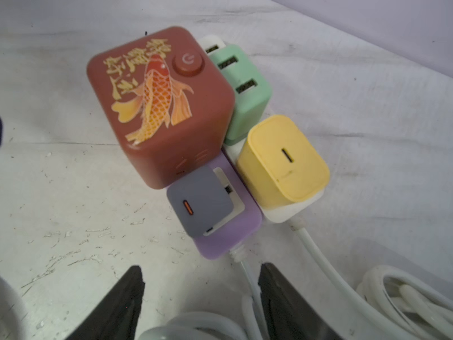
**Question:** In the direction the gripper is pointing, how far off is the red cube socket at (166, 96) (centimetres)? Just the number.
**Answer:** 2.7

